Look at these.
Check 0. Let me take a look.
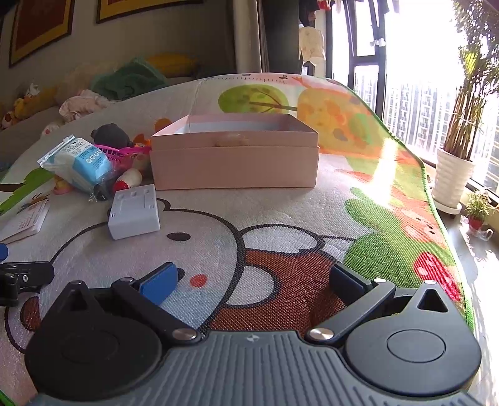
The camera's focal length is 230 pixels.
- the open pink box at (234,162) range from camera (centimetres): 26.0
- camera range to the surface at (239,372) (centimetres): 4.3
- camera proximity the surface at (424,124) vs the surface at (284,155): surface at (284,155)
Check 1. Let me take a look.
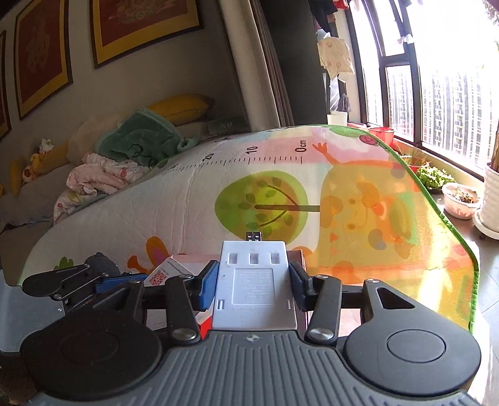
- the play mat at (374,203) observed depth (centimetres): 38.2
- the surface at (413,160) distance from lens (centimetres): 189.9
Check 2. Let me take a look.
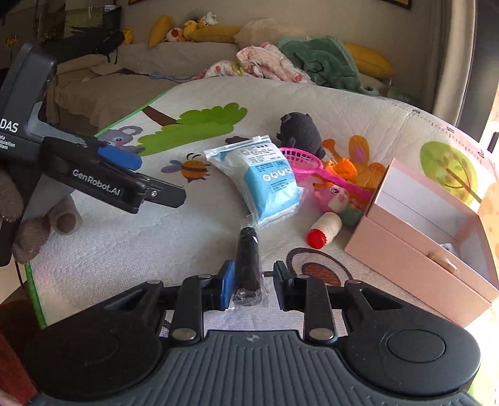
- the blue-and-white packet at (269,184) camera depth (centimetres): 24.5
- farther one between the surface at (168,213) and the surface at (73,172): surface at (168,213)
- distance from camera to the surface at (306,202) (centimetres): 30.3
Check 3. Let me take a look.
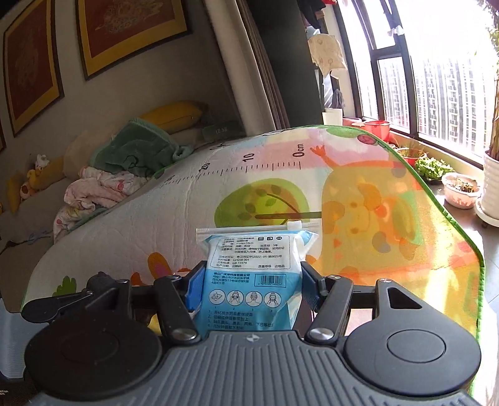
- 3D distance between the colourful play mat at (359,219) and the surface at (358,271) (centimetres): 9.1
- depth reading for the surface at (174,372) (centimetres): 4.1
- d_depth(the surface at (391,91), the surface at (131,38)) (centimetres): 129.0
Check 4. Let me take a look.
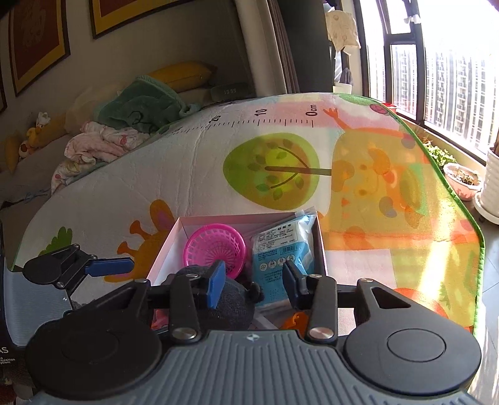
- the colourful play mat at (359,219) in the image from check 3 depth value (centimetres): 37.2
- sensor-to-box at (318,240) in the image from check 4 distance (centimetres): 25.7
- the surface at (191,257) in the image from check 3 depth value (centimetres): 40.0
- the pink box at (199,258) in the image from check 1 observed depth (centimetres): 33.0
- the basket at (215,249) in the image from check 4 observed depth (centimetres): 28.4
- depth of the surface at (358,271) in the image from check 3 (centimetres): 34.2
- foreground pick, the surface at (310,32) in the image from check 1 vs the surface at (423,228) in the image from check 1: surface at (423,228) in the image from check 1
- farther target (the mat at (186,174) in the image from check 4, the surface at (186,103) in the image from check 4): surface at (186,103) in the image from check 4
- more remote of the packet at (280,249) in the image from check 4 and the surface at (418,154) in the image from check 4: surface at (418,154) in the image from check 4
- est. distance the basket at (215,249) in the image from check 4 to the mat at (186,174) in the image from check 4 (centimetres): 18.0
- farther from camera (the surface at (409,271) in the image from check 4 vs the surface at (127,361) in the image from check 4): surface at (409,271) in the image from check 4
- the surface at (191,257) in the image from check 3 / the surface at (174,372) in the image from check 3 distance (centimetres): 37.3
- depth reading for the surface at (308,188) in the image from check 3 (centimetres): 40.1
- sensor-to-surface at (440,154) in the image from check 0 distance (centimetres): 114.9
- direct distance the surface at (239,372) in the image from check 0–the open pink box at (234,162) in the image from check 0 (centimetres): 23.6
